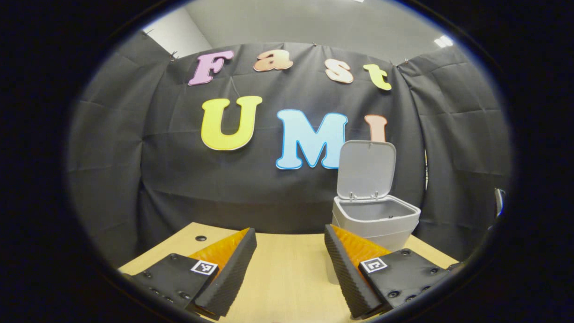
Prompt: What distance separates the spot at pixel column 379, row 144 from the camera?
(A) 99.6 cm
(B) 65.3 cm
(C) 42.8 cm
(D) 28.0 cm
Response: C

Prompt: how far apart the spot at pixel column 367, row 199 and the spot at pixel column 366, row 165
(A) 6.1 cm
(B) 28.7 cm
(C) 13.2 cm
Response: C

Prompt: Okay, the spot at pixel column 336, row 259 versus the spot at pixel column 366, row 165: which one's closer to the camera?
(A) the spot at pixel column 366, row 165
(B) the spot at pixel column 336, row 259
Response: B

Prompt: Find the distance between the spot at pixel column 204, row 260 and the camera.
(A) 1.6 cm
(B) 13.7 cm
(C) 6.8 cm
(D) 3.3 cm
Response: C

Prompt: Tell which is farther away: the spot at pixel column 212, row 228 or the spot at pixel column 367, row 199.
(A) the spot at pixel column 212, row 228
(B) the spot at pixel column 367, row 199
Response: A

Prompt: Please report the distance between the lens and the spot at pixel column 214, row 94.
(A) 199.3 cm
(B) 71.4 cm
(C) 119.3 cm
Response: B

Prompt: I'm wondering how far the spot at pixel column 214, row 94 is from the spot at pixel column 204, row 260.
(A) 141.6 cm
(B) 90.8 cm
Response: B

